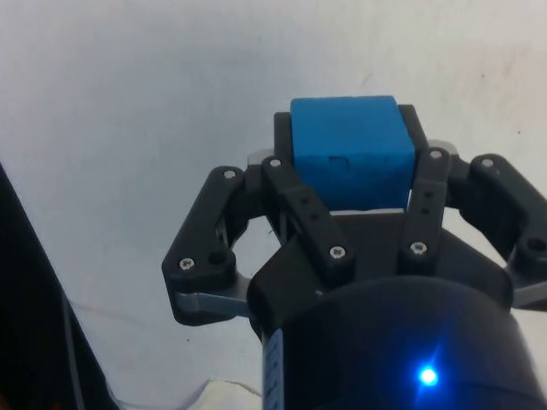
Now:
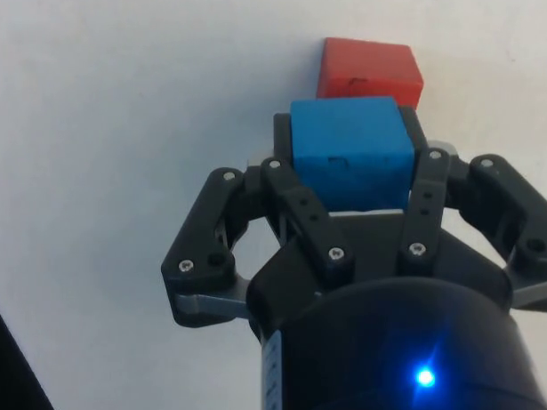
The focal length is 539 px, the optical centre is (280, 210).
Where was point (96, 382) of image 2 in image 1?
[93, 219]
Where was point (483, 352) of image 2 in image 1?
on the gripper
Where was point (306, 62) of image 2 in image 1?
out of view
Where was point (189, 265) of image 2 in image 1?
moved
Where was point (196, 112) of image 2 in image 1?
out of view
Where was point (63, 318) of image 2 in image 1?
[56, 136]
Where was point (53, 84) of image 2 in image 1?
out of view
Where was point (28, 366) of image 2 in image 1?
[21, 198]
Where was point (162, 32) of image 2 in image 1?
out of view
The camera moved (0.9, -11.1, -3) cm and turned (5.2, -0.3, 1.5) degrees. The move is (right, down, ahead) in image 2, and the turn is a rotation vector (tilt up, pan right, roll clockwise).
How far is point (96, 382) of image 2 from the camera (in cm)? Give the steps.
Same point in image 1: (93, 219)
Lens distortion: small
Without the rotation = (93, 219) rotated by (-5.2, 0.3, -1.5) degrees = (96, 273)
Parallax in y = 273 - 382 = -109 px
Pixels from centre = 273 - 210 = 63 px
Depth = (focal length * move down - pixels from centre * move ahead) / parallax = (539 * (-11.1) - 63 * (-3)) / (-109) = (-5982.9 - (-189)) / (-109) = -5793.9 / (-109) = 53.2 cm
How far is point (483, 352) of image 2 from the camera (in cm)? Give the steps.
Same point in image 1: it moves with the camera, so can't triangulate
Depth ~ 10.6 cm
